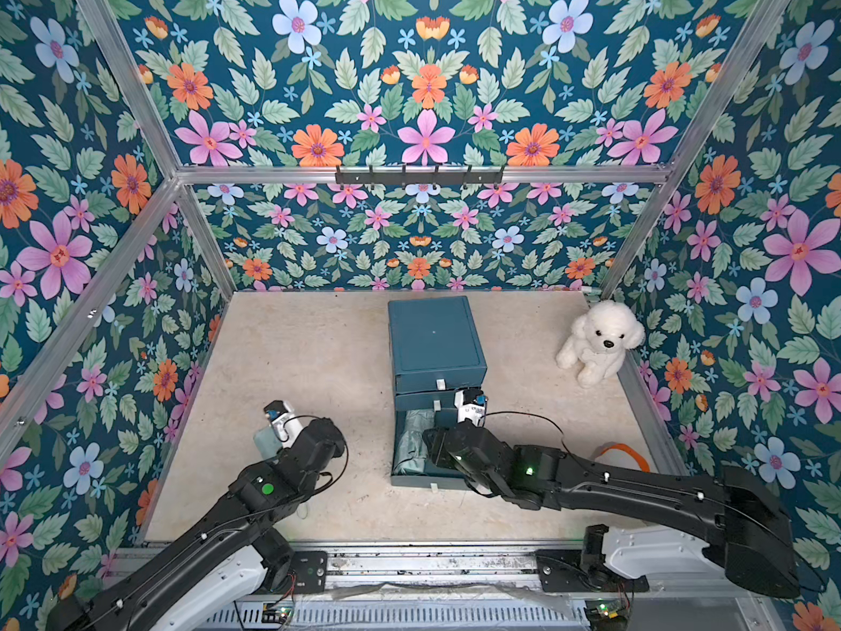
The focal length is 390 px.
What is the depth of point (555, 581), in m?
0.739
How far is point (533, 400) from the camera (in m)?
0.992
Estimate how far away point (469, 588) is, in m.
0.736
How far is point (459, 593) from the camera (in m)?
0.731
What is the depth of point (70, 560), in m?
0.677
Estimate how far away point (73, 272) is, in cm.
68.7
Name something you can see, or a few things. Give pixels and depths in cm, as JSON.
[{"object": "aluminium front rail", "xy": [511, 587], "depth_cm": 73.8}, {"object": "white plush dog toy", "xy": [601, 339], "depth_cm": 90.6}]
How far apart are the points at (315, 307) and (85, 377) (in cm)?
59.1
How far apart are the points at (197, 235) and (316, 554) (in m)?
0.853
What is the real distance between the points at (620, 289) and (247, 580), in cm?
120.4
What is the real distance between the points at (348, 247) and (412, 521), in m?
0.736
